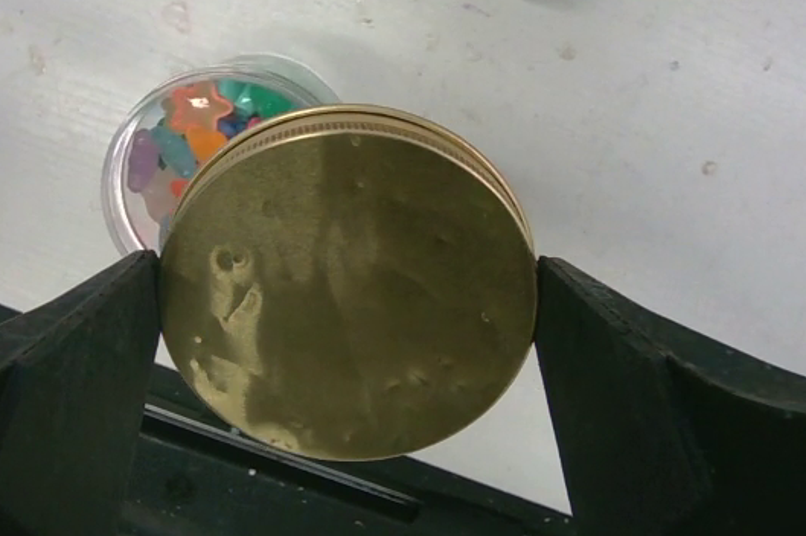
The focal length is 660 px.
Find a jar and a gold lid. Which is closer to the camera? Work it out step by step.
Jar: pixel (214, 101), depth ≈ 21.4 cm
Gold lid: pixel (348, 283), depth ≈ 13.6 cm
Compare the depths: 13.6 < 21.4
Closer to the camera: gold lid
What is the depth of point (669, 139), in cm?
27.1
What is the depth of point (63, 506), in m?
0.095
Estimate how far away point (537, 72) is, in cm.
26.4
